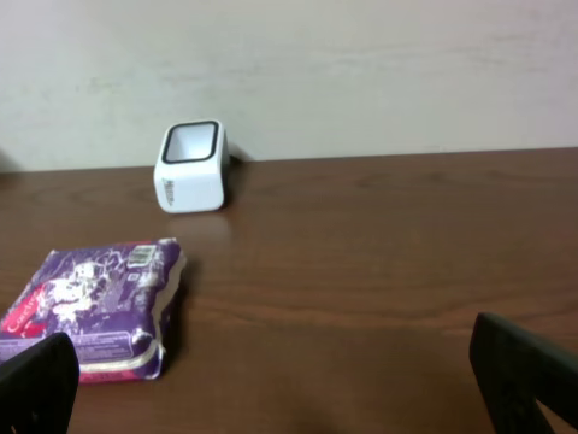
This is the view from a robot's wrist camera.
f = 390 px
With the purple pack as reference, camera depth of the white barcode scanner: farther.
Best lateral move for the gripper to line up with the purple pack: left.
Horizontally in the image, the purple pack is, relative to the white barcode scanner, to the left.
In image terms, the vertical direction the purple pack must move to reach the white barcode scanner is up.
